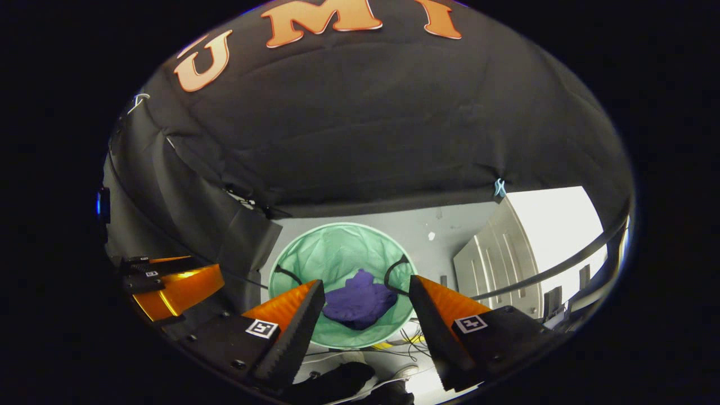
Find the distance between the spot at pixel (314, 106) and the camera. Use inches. I'd say 21.2 inches.
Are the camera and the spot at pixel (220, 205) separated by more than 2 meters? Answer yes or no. No
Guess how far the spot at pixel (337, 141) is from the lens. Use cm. That's 68.1 centimeters.
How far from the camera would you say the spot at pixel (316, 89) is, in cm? 48.3 centimeters from the camera.
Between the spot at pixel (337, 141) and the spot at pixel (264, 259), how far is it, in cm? I get 89.7 centimeters.
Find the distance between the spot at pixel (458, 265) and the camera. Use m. Around 0.766 meters.
